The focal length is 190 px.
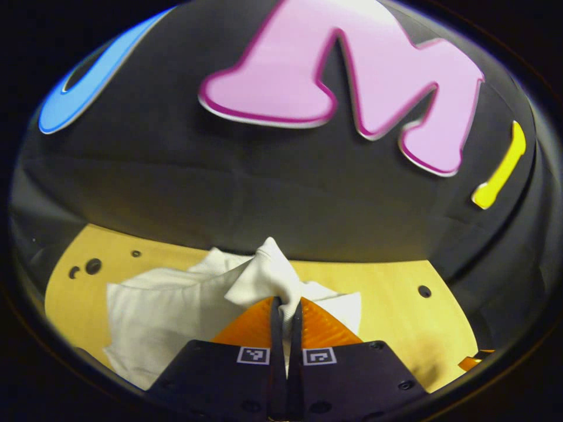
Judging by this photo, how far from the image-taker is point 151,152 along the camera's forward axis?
179mm

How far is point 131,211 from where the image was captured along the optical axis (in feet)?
0.89

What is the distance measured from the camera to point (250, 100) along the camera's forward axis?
139mm

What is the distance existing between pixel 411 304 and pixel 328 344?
1.293 ft

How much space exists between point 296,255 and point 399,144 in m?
0.29

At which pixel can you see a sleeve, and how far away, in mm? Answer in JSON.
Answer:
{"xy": [269, 272], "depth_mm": 137}

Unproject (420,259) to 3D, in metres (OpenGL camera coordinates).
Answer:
(0.414, -0.163, -0.429)

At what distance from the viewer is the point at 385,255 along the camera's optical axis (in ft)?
1.26

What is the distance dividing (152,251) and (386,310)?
525mm

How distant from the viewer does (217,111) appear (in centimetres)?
14.6

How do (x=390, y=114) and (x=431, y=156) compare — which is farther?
(x=431, y=156)

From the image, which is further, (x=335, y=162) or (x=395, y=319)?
(x=395, y=319)

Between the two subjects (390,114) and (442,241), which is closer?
(390,114)

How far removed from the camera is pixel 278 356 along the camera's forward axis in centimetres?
5.9

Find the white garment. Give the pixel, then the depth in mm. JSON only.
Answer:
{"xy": [160, 316], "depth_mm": 187}

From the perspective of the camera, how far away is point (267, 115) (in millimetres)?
152

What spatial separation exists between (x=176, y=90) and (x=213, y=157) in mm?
100

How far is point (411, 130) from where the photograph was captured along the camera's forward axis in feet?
0.51

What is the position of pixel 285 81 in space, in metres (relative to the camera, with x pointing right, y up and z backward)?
(0.002, 0.127, -0.126)

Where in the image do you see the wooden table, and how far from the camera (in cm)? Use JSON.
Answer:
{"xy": [395, 293], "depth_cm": 33.4}
